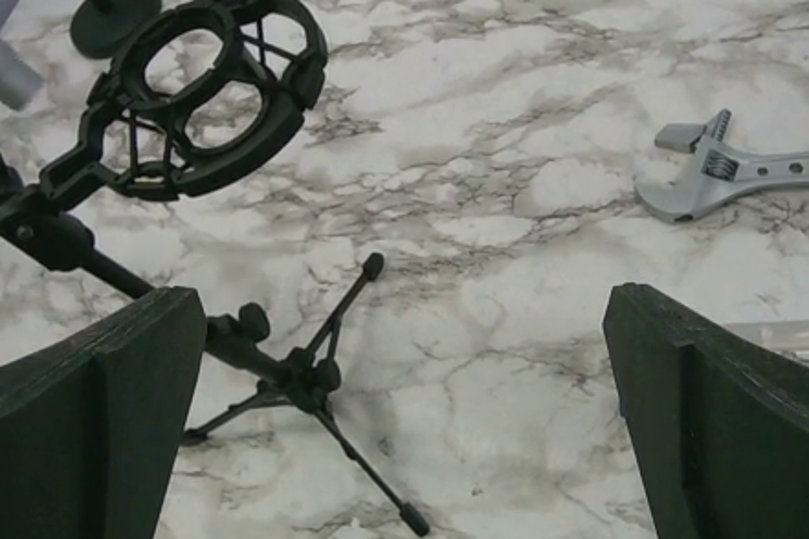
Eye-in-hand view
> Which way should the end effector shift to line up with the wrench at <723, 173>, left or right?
right
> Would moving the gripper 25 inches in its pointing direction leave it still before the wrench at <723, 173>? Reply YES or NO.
NO
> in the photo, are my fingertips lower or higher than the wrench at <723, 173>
lower
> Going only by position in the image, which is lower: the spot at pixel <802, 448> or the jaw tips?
the spot at pixel <802, 448>
